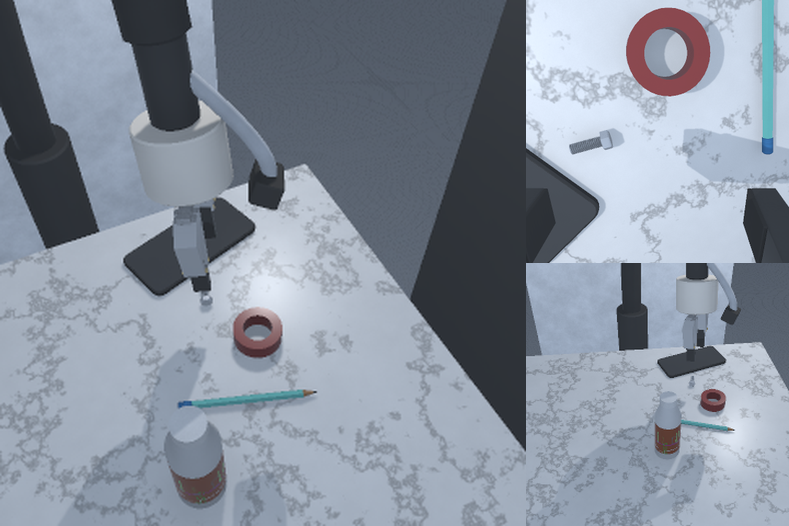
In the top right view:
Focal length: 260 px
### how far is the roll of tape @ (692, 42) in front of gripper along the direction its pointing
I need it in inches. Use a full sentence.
Along where the gripper points, the separation between its tips and the roll of tape @ (692, 42) is 3.8 in.

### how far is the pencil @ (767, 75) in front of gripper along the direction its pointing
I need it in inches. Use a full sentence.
Along where the gripper points, the separation between its tips and the pencil @ (767, 75) is 4.6 in.

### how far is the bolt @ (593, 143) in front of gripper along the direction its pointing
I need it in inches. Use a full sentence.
Along where the gripper points, the separation between its tips and the bolt @ (593, 143) is 3.5 in.

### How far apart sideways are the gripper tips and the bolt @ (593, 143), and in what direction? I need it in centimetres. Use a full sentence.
Centering the tool tip on the bolt @ (593, 143) calls for a sideways translation of 4.8 cm left.

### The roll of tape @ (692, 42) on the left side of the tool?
no

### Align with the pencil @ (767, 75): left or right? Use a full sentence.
In the photo, the pencil @ (767, 75) is found to the right of the gripper.

